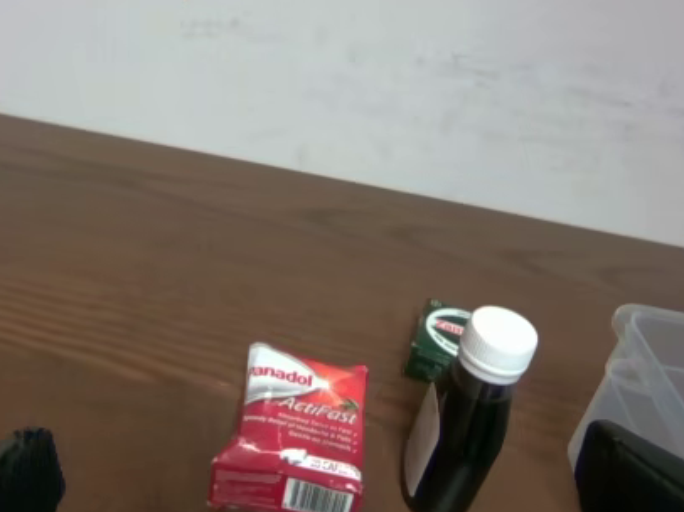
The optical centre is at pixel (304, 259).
<question>where's the dark bottle relative to the fingertips? xyz in m, axes x right, y down, z forward</question>
<answer>(0.069, 0.038, 0.145)</answer>
